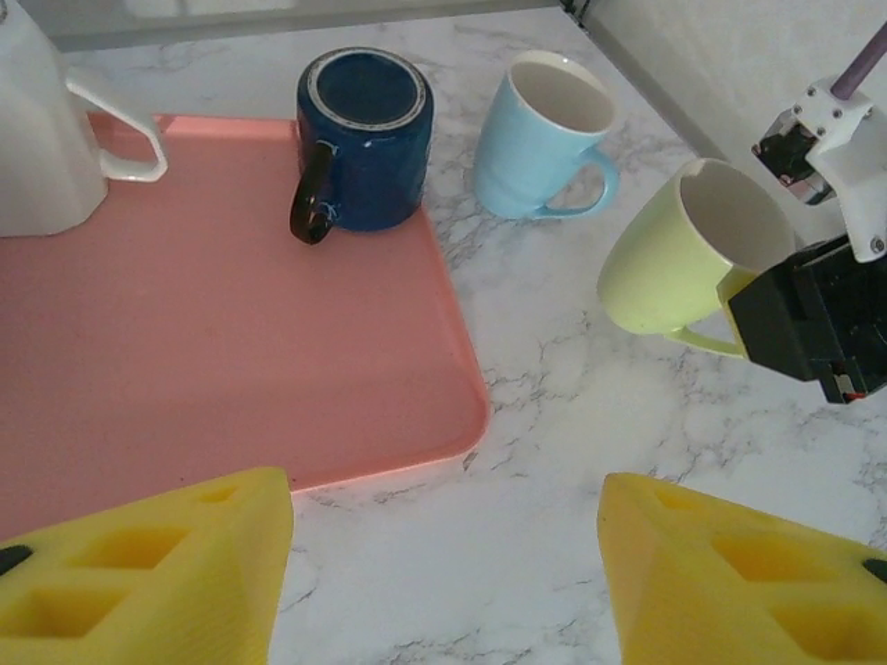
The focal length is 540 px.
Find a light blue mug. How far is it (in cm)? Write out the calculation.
Pixel: (521, 158)
Edges: (546, 51), (546, 216)
Apparent span = 216 - 51 = 165 px
Actual span ≈ 11.6 cm
Depth = focal length * actual span / apparent span = 540 * 11.6 / 165 = 38.0 cm
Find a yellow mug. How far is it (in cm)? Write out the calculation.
Pixel: (722, 229)
Edges: (661, 334), (740, 172)
Apparent span = sqrt((740 - 661)^2 + (334 - 172)^2) = 180 px
Actual span ≈ 10.9 cm
Depth = focal length * actual span / apparent span = 540 * 10.9 / 180 = 32.7 cm
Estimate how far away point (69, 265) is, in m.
0.311
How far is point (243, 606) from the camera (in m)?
0.075
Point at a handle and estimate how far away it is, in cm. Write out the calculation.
Pixel: (309, 225)
Edges: (310, 244), (313, 149)
Apparent span = sqrt((313 - 310)^2 + (244 - 149)^2) = 95 px
Actual span ≈ 6.1 cm
Depth = focal length * actual span / apparent span = 540 * 6.1 / 95 = 34.7 cm
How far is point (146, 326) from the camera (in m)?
0.307
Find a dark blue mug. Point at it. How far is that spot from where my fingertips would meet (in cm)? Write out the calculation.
Where the fingertips would meet: at (447, 499), depth ≈ 9.5 cm
Dark blue mug: at (365, 103), depth ≈ 31.8 cm
Forward = object depth - fingertip depth = 31.8 - 9.5 = 22.3 cm
Right of the fingertips ≈ -4.6 cm
Down from the fingertips ≈ -16.3 cm
Straight-line distance = sqrt(forward^2 + right^2 + down^2) = sqrt(22.3^2 + (-4.6)^2 + (-16.3)^2) = 28.0 cm
